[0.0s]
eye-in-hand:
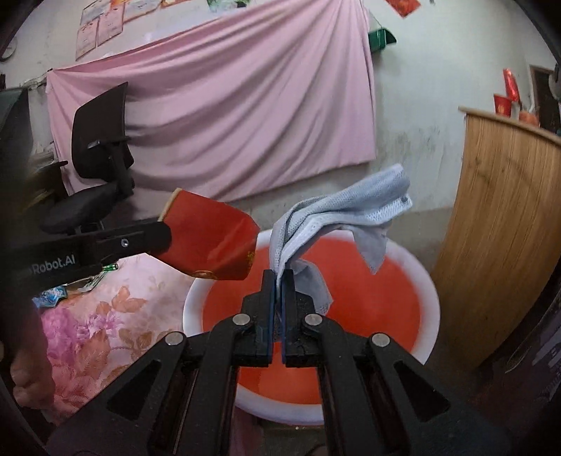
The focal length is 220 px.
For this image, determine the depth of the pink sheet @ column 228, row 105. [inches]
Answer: about 33.4 in
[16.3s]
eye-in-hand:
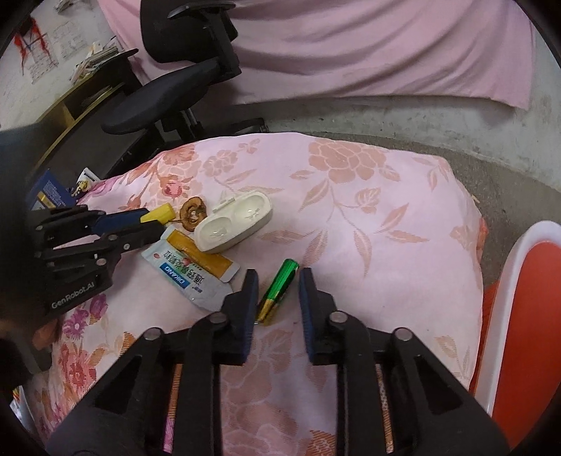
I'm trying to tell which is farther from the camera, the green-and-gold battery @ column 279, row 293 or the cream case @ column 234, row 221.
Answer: the cream case
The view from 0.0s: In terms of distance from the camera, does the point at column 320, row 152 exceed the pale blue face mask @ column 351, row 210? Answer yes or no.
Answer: yes
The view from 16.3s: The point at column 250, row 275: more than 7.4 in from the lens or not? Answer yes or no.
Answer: no
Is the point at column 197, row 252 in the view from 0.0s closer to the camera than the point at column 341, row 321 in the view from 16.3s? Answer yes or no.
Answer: no
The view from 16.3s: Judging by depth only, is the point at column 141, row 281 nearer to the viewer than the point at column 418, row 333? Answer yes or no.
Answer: no
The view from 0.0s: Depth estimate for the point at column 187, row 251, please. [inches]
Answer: about 5.6 in
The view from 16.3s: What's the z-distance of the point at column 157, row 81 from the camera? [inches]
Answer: about 22.0 in
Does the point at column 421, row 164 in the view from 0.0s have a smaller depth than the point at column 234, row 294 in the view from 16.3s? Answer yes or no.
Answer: no
